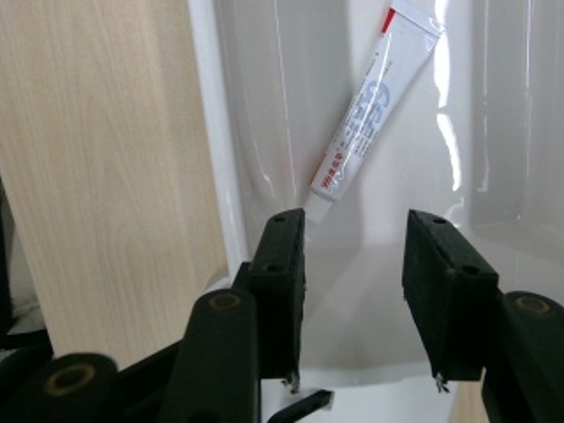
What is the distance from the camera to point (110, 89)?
24.3 centimetres

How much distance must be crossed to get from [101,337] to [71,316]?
2.5cm

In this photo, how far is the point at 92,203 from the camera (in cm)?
26.0

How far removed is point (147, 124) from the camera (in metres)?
0.246

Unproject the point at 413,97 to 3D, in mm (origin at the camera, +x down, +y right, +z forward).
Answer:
(-70, 81, 229)

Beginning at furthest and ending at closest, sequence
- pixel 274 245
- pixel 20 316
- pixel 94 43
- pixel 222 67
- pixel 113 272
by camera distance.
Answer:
1. pixel 20 316
2. pixel 113 272
3. pixel 94 43
4. pixel 222 67
5. pixel 274 245

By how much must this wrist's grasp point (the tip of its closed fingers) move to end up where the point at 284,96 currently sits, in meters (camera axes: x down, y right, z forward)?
(-0.077, -0.017, 0.123)

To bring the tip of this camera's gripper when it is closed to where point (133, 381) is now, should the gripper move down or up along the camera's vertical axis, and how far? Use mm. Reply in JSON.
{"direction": "down", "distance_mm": 20}

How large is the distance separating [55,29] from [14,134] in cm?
7.0

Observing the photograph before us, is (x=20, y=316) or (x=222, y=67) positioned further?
(x=20, y=316)

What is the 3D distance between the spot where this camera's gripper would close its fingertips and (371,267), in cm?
11.9

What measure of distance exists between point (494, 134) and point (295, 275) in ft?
0.691

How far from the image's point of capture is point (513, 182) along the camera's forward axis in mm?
236

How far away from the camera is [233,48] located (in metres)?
0.232

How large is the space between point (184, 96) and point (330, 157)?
0.321 ft

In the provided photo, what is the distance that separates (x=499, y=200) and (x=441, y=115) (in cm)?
6.9

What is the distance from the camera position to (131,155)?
0.251 metres

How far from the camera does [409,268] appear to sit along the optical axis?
9.6 cm

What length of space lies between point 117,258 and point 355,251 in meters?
0.159

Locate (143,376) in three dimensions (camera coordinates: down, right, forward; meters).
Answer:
(0.026, -0.022, 0.063)

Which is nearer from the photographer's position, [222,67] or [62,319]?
[222,67]

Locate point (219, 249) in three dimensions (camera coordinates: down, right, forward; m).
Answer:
(0.025, -0.041, 0.261)

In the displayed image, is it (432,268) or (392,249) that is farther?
(392,249)

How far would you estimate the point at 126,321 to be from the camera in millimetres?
278

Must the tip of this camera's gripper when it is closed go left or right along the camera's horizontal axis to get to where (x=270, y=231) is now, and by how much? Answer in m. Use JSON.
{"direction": "left", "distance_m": 0.022}

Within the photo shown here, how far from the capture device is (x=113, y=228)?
0.263 m

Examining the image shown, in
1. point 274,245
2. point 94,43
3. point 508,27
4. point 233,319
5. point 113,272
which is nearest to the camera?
point 233,319
